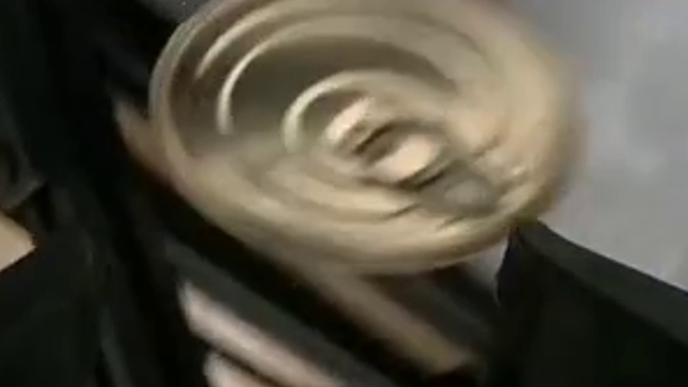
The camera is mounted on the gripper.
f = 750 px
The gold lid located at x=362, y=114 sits 0.164 metres from the camera.
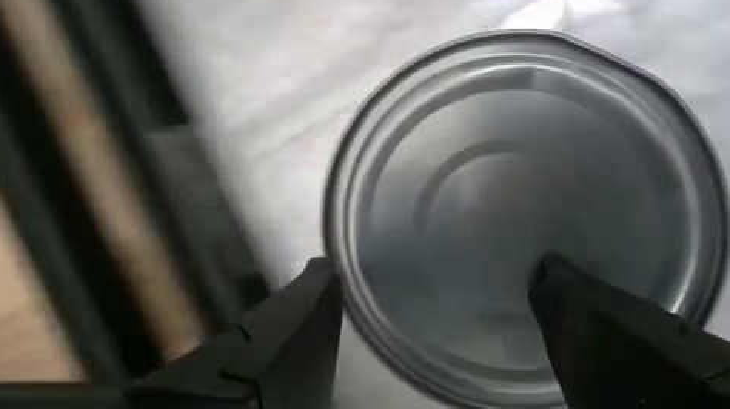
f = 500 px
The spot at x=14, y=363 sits 0.205 metres from the camera.
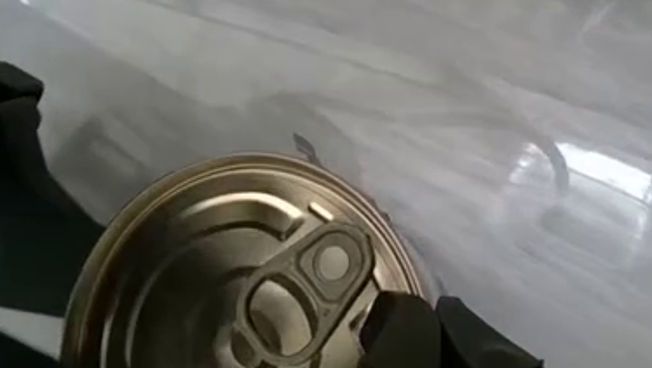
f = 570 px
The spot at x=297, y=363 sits 0.124 metres from the camera.
